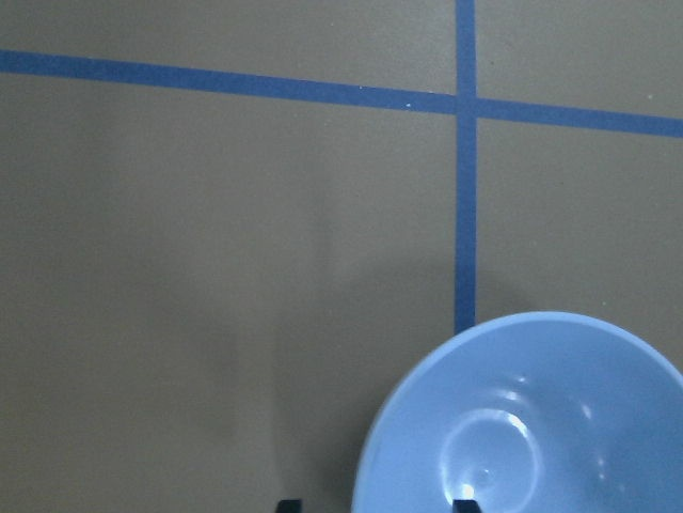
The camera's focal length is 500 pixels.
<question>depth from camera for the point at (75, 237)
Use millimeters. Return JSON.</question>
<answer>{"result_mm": 226}</answer>
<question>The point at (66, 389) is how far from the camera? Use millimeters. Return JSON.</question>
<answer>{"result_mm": 217}</answer>
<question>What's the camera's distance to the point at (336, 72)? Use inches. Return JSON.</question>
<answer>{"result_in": 10.1}</answer>
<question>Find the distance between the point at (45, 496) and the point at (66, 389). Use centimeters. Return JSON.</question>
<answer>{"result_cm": 4.5}</answer>
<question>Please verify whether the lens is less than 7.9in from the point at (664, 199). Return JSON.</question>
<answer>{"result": false}</answer>
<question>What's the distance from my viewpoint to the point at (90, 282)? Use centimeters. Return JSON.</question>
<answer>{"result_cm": 22.4}</answer>
